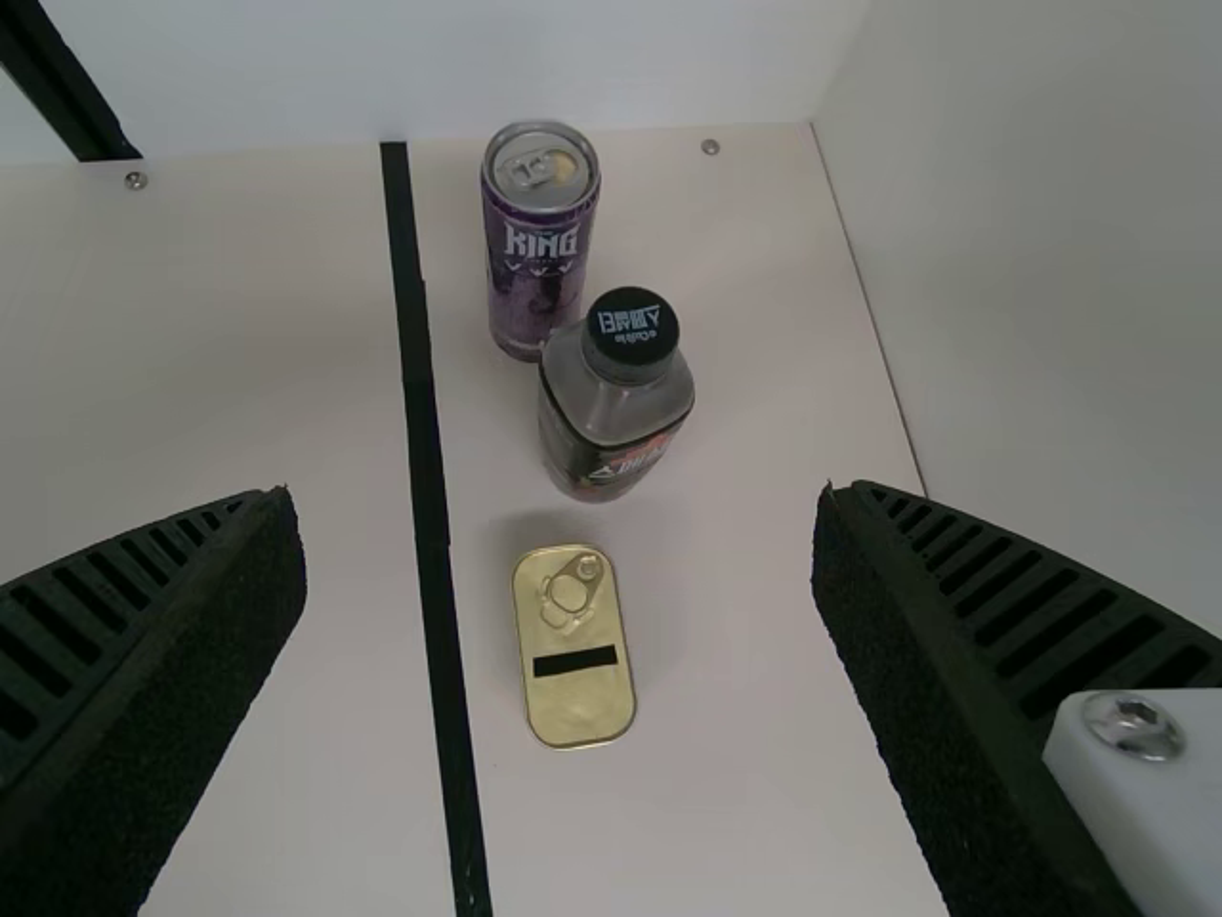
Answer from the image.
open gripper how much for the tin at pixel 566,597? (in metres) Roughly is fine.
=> My estimate is 0.05 m.
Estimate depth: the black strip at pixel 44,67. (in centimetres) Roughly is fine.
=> Roughly 43 cm from the viewpoint.
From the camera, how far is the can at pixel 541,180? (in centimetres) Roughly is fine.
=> I'd say 35 cm.
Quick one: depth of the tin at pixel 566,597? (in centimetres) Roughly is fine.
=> Close to 39 cm.
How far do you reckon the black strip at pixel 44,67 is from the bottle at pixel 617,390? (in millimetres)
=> The distance is about 395 mm.
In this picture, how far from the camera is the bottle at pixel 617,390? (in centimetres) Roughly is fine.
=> I'd say 33 cm.
